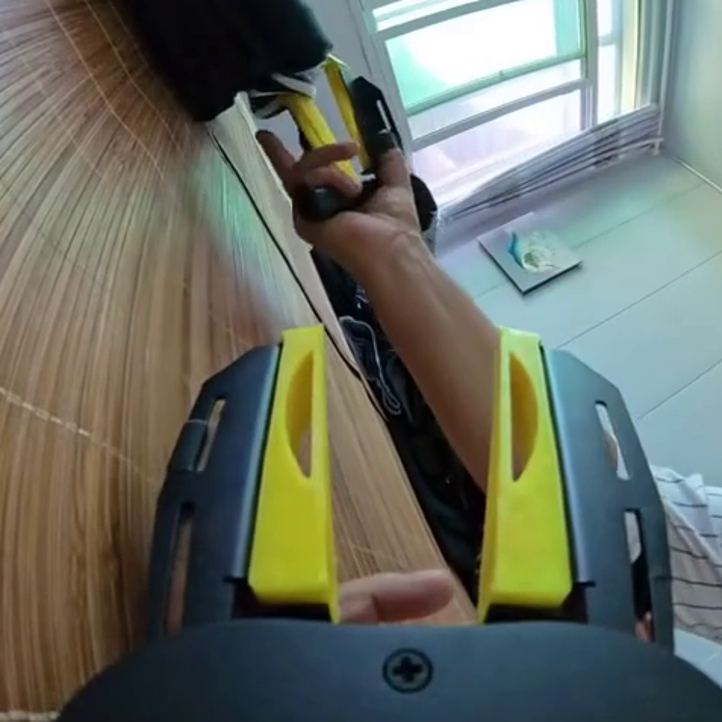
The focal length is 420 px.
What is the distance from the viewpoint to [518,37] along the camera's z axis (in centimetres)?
216.2

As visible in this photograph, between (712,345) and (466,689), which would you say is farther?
(712,345)

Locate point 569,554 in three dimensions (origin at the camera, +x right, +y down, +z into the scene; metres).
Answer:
(0.035, 0.034, 0.064)

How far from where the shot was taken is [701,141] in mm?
2397

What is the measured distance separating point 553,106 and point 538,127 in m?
0.203

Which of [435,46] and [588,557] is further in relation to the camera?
[435,46]

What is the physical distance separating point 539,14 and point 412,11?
92.7cm

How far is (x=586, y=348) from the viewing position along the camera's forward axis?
7.385 feet

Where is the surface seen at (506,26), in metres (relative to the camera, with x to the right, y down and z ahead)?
(0.872, -2.130, 2.091)

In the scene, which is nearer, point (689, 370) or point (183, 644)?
point (183, 644)

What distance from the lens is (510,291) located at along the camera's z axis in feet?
8.762

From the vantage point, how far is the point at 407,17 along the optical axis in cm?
193.7

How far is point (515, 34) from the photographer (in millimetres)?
2138

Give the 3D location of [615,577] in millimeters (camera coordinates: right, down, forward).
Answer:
(42, 38, 59)

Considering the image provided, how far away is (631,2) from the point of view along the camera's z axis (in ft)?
6.331

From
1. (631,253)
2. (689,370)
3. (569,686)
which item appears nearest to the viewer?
(569,686)

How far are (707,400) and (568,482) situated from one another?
2.561 metres

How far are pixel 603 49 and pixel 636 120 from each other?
0.712 m

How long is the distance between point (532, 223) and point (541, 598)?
3.295 metres

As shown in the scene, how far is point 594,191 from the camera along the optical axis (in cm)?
290.0

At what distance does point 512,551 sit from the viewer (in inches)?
2.60

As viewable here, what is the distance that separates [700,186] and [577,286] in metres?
1.618

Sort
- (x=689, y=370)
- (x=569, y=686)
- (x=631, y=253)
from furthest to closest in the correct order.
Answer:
(x=631, y=253) → (x=689, y=370) → (x=569, y=686)
